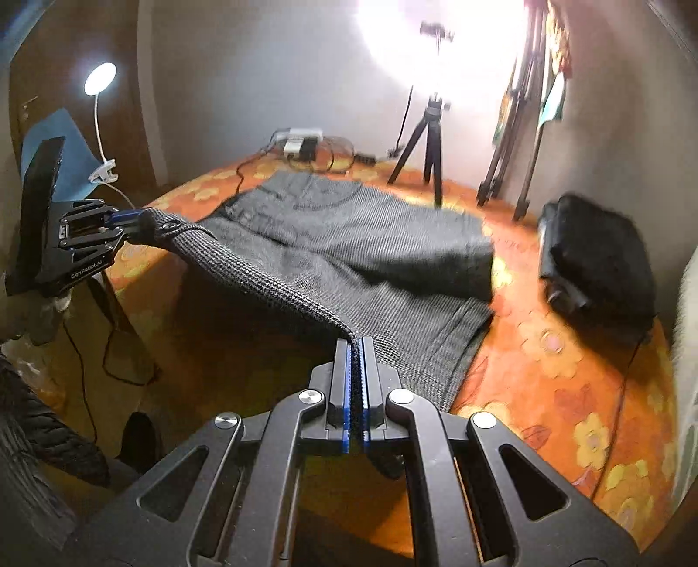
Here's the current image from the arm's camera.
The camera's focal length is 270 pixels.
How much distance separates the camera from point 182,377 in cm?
Approximately 21 cm.
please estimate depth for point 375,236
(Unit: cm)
Approximately 35 cm.
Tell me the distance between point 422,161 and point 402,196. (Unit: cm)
Approximately 18 cm.
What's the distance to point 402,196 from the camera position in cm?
Approximately 48 cm.
